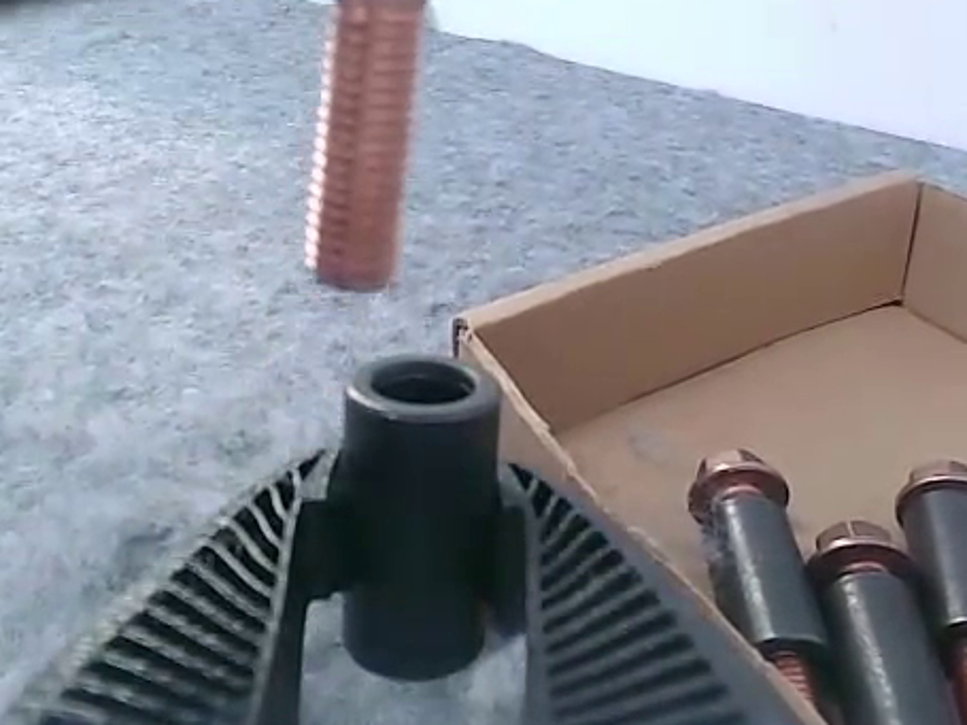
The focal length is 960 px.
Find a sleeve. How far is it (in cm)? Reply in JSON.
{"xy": [415, 517], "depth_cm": 11.7}
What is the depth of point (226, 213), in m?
0.331
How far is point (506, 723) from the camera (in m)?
0.174
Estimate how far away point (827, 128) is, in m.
0.405
